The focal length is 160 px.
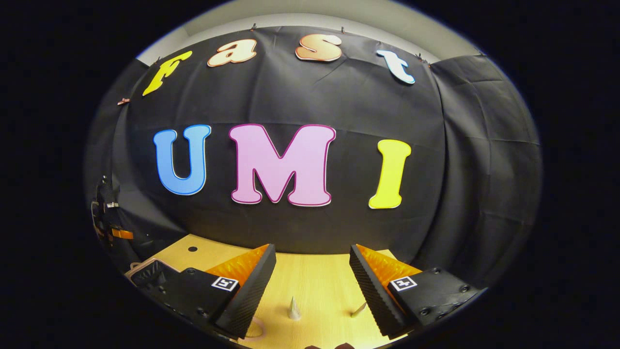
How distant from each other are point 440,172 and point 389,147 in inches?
13.95

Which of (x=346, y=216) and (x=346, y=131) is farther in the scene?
(x=346, y=216)

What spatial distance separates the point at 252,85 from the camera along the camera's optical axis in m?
0.43

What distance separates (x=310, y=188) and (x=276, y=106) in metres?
0.34

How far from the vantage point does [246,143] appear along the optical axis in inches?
18.58

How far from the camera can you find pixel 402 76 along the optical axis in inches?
18.13

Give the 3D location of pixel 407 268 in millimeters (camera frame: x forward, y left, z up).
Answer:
(78, -70, -74)

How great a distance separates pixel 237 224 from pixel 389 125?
747 millimetres

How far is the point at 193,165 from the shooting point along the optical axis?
454 millimetres

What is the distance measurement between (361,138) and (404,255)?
729mm

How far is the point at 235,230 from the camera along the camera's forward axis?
0.57m

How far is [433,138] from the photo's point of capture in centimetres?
52.9

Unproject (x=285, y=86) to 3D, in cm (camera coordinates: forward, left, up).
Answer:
(44.8, 9.2, 36.6)

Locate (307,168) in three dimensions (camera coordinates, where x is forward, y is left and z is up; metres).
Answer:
(0.502, 0.011, 0.036)

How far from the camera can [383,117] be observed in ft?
1.62

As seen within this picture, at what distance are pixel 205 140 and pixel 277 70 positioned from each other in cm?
39.7

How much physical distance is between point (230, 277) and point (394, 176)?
603 millimetres

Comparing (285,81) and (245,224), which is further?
(245,224)

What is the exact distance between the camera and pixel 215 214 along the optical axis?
530mm

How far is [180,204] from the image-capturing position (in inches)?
19.85
